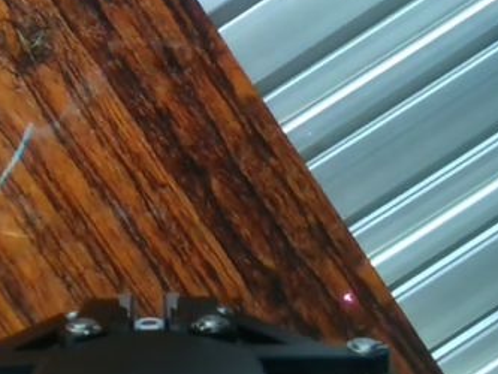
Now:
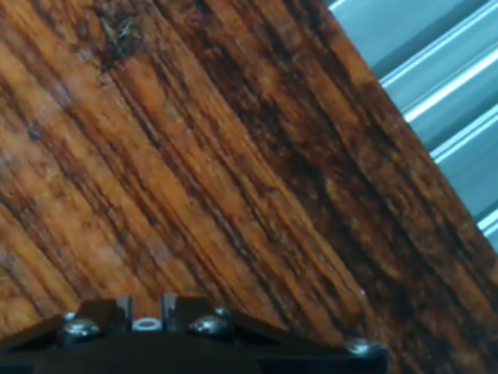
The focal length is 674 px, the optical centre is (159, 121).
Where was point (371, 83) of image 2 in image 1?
[253, 96]
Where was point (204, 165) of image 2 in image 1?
[104, 161]
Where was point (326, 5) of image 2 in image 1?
[215, 27]
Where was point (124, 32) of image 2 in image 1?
[37, 42]
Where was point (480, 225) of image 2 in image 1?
[350, 227]
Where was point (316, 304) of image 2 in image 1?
[199, 287]
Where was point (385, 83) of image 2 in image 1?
[265, 97]
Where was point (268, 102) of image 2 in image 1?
[162, 109]
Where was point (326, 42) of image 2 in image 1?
[214, 59]
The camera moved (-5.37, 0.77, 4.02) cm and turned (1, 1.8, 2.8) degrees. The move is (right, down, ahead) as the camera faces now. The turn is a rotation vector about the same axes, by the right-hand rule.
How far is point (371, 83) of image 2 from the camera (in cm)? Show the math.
Match in image 1: (253, 96)
Lens distortion: small
Without the rotation = (253, 96) rotated by (-1, -1.8, -2.8) degrees = (230, 104)
Parallax in x = 230 - 371 = -141 px
Pixels from centre = 230 - 159 = 71 px
Depth = (focal length * move right - pixels from centre * move ahead) / parallax = (674 * (-5.37) - 71 * 4.02) / (-141) = (-3619.38 - 285.42) / (-141) = -3904.8 / (-141) = 27.7 cm
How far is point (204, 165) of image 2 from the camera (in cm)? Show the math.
Match in image 1: (104, 161)
Lens distortion: small
Without the rotation = (104, 161) rotated by (-1, -1.8, -2.8) degrees = (85, 176)
Parallax in x = 85 - 204 = -119 px
Pixels from centre = 85 - 159 = -74 px
Depth = (focal length * move right - pixels from centre * move ahead) / parallax = (674 * (-5.37) - (-74) * 4.02) / (-119) = (-3619.38 - (-297.48)) / (-119) = -3321.9 / (-119) = 27.9 cm
